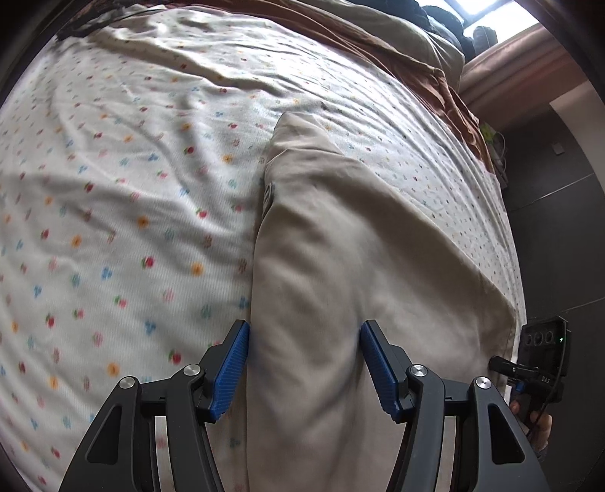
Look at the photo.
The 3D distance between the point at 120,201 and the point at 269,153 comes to 107 mm.
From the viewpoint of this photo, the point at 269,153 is 156 mm away.
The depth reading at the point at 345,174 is 136 mm.
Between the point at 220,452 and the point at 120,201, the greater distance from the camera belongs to the point at 120,201.
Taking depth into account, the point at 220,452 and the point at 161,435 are 38 mm apart.
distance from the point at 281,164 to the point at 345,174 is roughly 40 mm
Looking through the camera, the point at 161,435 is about 77 mm away.
